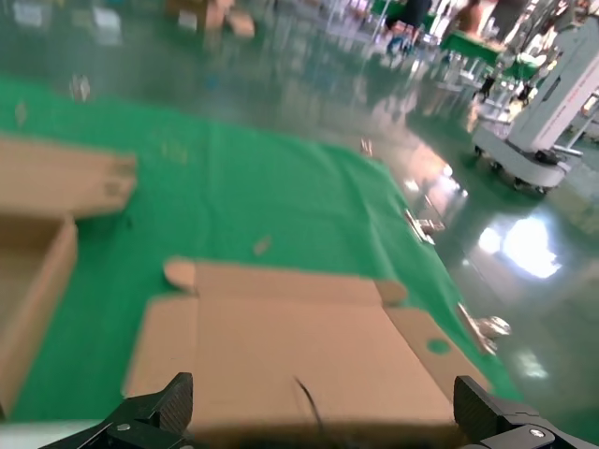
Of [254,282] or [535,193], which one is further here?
[535,193]

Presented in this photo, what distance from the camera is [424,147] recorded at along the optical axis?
333.5 cm

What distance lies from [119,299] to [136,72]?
2888 millimetres

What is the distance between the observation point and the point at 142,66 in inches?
112.80

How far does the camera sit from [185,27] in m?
3.893

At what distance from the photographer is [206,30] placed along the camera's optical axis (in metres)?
3.949

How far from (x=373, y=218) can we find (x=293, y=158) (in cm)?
20.4

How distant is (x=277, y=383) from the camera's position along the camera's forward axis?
0.311 m

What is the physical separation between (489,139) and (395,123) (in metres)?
0.873

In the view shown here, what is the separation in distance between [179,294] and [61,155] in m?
0.299

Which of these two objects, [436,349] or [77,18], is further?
[77,18]

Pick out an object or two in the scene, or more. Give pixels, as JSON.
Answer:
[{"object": "thin cable strand", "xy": [310, 398]}]

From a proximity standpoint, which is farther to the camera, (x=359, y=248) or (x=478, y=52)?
(x=478, y=52)

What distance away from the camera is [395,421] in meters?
0.301

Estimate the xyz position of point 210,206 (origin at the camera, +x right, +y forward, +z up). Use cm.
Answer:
(-13.4, 53.9, 3.0)

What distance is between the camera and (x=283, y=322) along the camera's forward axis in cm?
39.4

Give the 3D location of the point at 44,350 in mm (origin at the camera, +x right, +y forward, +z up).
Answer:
(-226, 319, -109)

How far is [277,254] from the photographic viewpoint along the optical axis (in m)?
0.503
